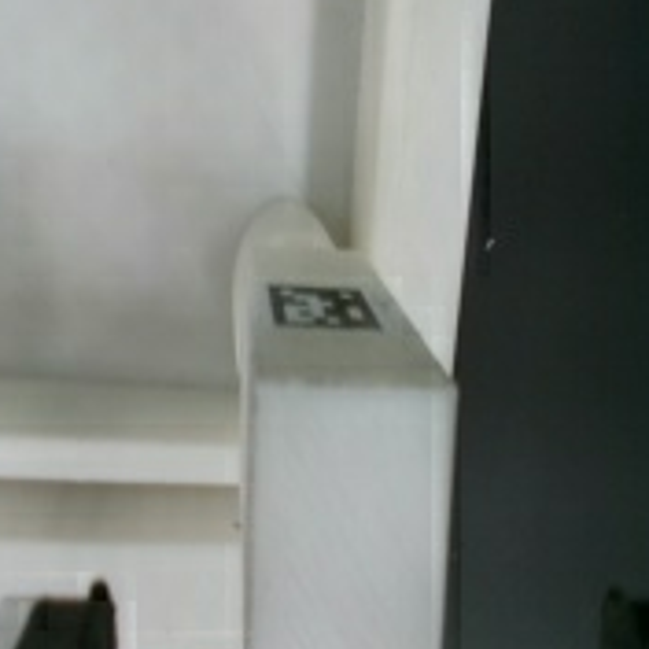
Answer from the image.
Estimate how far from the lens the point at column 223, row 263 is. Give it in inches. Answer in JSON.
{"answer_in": 7.0}
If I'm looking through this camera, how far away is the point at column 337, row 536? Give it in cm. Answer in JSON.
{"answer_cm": 8.8}
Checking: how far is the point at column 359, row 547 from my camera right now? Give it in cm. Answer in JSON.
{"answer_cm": 8.9}
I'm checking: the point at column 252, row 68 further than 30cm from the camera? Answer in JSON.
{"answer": false}
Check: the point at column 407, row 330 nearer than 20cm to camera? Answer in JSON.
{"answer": true}
